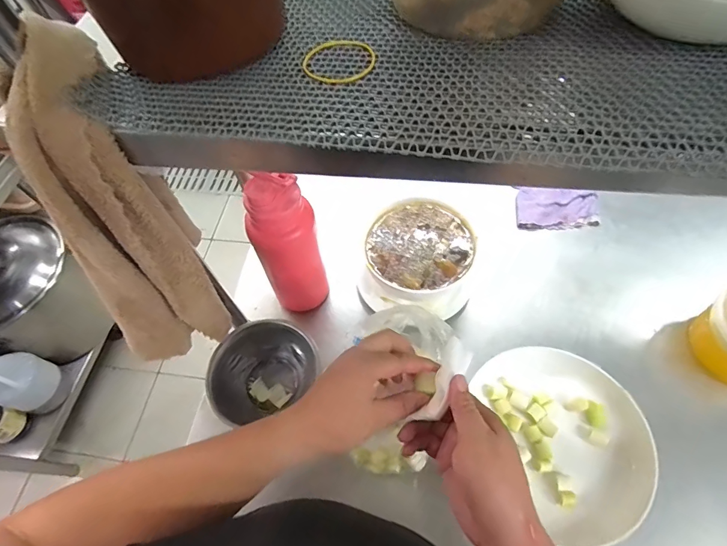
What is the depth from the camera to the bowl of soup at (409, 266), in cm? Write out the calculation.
Edges: (443, 203), (443, 319)
True size across the line of sight: about 18.5 cm
Size in the image = 319 - 203 = 116 px
Focal length: about 410 px
Depth = focal length * true size / size in the image = 410 * 18.5 / 116 = 65.4 cm
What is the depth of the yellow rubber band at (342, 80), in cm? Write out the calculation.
Edges: (301, 61), (376, 61)
True size across the line of sight: about 5.2 cm
Size in the image = 376 - 301 = 75 px
Depth = focal length * true size / size in the image = 410 * 5.2 / 75 = 28.4 cm
